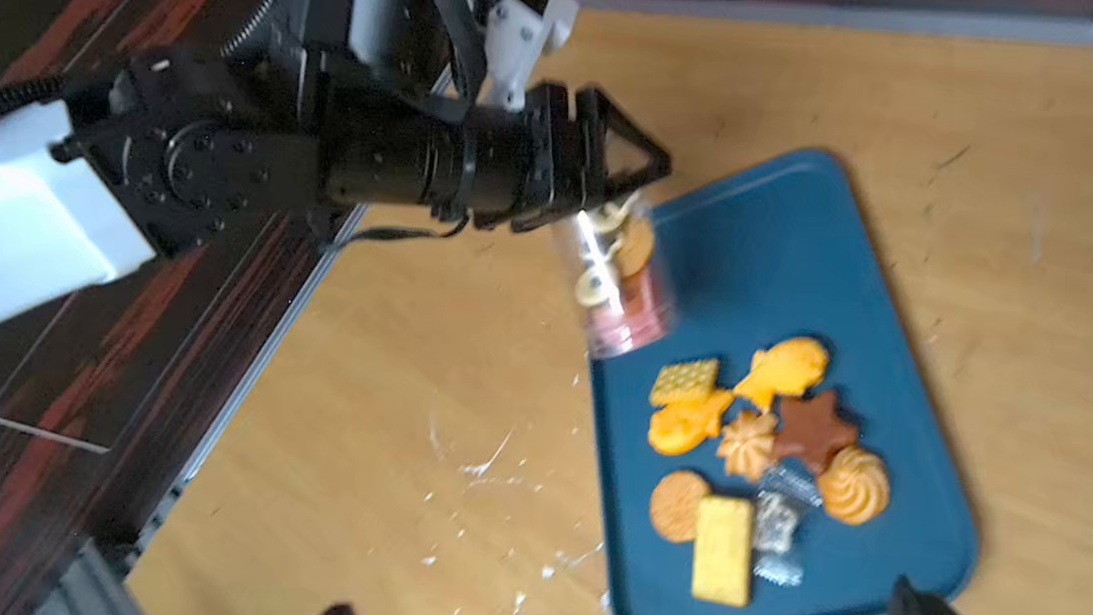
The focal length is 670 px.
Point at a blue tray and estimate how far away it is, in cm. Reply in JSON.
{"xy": [767, 247], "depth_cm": 50.7}
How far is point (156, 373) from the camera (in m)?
0.701
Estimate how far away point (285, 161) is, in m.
0.290
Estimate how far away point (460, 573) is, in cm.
49.3
